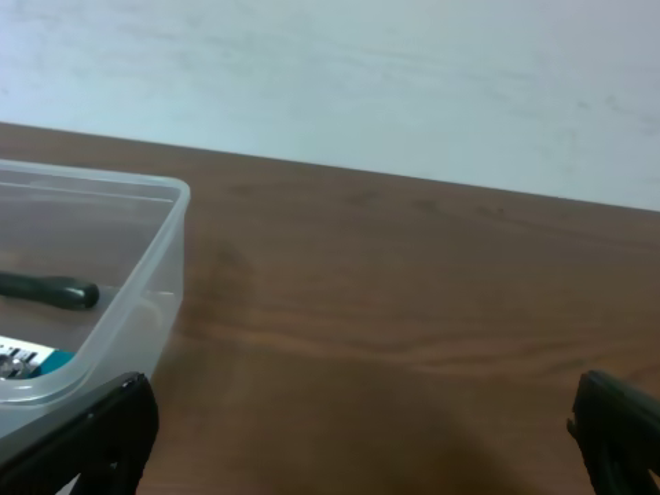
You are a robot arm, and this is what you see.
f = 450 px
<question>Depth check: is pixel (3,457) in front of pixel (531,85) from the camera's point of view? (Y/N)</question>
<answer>Y.</answer>
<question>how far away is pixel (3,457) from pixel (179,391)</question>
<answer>Roughly 243 mm in a straight line.</answer>
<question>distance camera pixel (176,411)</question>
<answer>That's 280 mm.</answer>
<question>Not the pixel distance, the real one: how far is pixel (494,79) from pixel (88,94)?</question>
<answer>Around 506 mm, point to point.</answer>
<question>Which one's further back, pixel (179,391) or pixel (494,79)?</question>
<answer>Pixel (494,79) is further.</answer>
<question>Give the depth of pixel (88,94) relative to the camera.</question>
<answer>Somewhere near 578 mm.</answer>
